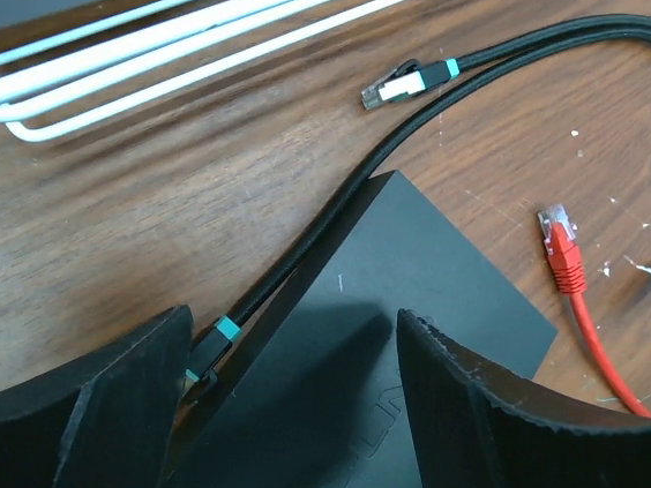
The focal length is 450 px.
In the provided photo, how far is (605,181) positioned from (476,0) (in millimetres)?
115

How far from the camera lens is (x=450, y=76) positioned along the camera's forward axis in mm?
196

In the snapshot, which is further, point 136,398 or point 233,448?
point 233,448

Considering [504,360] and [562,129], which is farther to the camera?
[562,129]

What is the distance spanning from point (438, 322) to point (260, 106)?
0.10 m

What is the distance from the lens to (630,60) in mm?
248

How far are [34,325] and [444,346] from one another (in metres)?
0.12

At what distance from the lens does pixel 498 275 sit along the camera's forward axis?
175mm

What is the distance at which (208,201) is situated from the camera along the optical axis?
0.16 meters

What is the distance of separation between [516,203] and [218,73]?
0.476ft

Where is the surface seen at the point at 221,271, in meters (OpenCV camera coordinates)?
(-0.037, 0.010, 0.160)

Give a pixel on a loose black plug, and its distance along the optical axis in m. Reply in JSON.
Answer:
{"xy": [403, 83], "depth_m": 0.184}

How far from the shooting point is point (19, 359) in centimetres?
13.6

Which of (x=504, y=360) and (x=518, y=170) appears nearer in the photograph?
(x=504, y=360)

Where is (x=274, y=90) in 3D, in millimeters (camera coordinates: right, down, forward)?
(-20, -58, 171)

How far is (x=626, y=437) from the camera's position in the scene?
0.137 feet

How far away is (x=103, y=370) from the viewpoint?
89 mm

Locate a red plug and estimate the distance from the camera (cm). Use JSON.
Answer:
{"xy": [561, 247], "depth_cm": 20.8}

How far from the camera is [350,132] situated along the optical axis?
0.597 feet

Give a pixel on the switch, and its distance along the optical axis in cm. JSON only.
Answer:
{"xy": [403, 247], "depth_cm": 16.0}
